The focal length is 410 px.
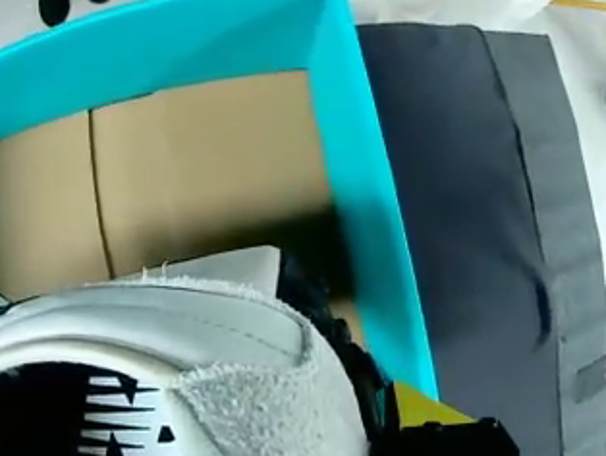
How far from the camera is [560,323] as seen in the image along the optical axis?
383mm

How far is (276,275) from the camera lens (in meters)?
0.127

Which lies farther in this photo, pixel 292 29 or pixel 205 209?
pixel 205 209

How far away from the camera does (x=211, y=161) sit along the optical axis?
1.130 feet

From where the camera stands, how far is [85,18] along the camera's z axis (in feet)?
0.686

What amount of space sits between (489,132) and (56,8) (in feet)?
4.704

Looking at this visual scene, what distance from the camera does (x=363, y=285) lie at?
31.5 cm

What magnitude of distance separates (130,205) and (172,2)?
0.592ft

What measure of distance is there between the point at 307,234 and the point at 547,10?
160.8 centimetres

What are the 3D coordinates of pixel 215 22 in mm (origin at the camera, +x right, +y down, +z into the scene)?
(-65, -142, 254)

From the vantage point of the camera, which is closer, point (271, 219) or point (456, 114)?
point (271, 219)

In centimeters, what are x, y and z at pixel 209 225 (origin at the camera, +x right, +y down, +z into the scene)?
(-8.0, -0.3, 34.2)

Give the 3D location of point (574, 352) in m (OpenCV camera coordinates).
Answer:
(0.315, 0.149, 0.384)

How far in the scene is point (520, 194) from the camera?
1.257 ft

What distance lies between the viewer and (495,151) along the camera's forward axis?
38.2 centimetres

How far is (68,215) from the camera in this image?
32.7 centimetres

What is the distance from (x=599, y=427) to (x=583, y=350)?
133mm

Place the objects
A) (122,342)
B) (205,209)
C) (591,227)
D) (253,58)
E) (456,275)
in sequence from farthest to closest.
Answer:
(591,227) → (456,275) → (205,209) → (253,58) → (122,342)

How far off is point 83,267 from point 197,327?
0.306 meters

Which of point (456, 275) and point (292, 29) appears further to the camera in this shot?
point (456, 275)

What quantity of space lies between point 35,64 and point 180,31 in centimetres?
11.2

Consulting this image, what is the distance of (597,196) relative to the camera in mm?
1248

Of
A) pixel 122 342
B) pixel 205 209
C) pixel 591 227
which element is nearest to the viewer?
pixel 122 342
